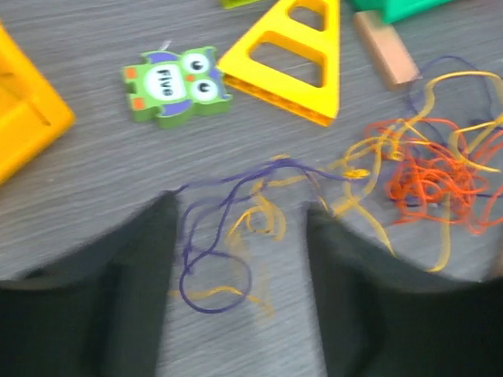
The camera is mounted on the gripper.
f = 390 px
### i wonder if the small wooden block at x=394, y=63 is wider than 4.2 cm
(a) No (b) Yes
a

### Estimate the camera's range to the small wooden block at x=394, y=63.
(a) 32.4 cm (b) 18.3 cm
a

